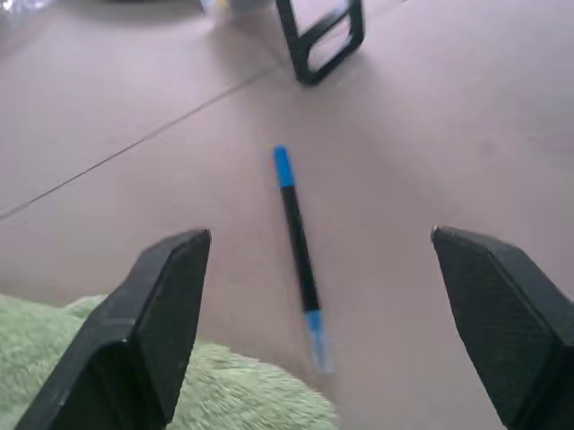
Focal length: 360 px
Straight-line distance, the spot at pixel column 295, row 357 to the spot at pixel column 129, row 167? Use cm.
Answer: 15.6 centimetres.
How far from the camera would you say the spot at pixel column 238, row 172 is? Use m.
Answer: 0.231 metres.
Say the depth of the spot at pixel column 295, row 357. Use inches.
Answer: 6.9 inches.
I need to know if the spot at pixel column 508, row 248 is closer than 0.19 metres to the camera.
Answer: Yes.
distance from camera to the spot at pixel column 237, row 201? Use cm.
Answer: 22.0 centimetres.
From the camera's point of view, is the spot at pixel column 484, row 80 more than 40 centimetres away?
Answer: No.
